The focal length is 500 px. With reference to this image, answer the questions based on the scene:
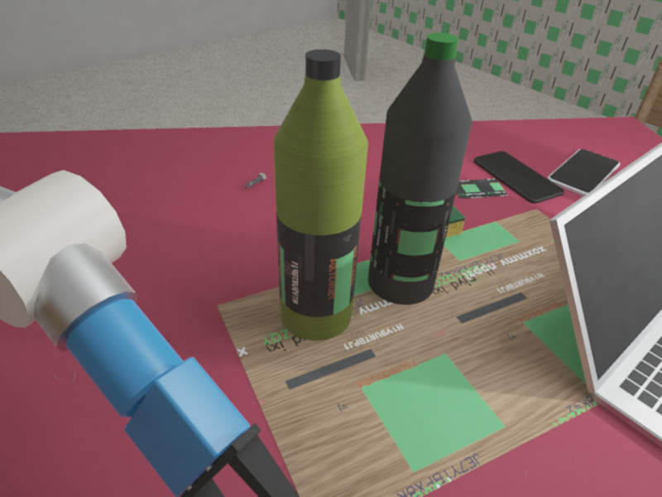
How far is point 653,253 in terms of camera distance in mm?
598

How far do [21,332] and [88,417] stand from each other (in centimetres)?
15.6

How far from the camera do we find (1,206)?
0.320m

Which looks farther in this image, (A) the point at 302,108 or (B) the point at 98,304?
(A) the point at 302,108

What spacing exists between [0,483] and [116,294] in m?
0.265

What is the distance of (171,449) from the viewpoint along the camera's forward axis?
12.01 inches

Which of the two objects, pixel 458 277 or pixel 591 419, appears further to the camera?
pixel 458 277

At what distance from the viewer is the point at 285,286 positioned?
1.804 ft

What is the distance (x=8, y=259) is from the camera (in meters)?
0.300

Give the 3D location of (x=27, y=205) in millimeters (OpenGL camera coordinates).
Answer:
(-194, 27, -322)

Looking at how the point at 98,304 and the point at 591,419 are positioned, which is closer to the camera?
the point at 98,304

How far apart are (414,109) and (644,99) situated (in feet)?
4.574

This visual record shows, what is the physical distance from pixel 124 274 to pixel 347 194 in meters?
0.355

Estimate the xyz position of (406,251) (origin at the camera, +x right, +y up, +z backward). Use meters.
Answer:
(0.087, -0.003, -0.577)

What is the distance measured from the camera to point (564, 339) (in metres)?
0.598

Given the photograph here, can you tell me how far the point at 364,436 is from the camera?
19.32 inches

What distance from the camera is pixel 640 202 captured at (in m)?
0.578
